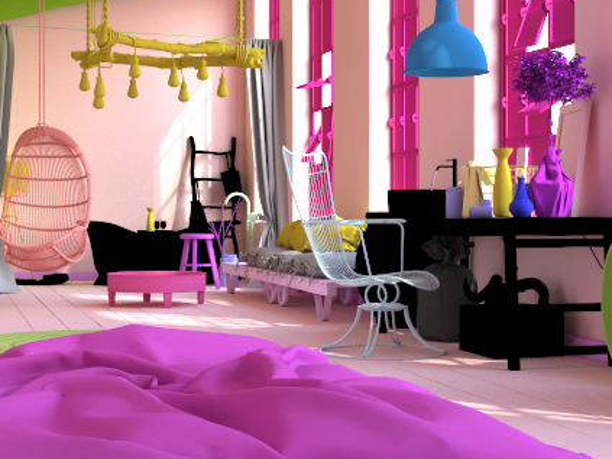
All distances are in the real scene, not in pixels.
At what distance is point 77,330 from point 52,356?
5.05 m

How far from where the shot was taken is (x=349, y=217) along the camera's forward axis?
11805 millimetres

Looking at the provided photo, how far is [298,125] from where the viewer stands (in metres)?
13.8

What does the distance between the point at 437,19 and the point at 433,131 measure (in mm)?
2046

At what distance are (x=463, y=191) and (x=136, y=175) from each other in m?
8.05

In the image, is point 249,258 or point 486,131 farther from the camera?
point 249,258

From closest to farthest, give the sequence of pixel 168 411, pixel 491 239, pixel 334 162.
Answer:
1. pixel 168 411
2. pixel 491 239
3. pixel 334 162

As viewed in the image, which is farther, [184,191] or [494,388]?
[184,191]

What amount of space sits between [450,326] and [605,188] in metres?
1.55

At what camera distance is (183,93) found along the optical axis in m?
11.6

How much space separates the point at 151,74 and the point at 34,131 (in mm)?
4164

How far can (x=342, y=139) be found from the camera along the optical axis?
1201cm

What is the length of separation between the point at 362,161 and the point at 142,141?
485cm

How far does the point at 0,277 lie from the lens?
13172mm

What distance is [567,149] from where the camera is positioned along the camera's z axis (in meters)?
7.49

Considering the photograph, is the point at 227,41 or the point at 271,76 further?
the point at 227,41

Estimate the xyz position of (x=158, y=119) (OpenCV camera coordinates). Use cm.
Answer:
(-180, -134, 1561)

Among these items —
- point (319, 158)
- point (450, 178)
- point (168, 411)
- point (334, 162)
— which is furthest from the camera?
point (319, 158)

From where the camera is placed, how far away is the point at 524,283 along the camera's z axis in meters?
7.72

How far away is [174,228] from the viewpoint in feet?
51.5

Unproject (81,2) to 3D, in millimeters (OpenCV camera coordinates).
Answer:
(-2659, -2695, 15183)

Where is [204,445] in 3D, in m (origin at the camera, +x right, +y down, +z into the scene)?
(-0.21, 0.45, 2.66)

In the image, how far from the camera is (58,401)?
3.15 metres
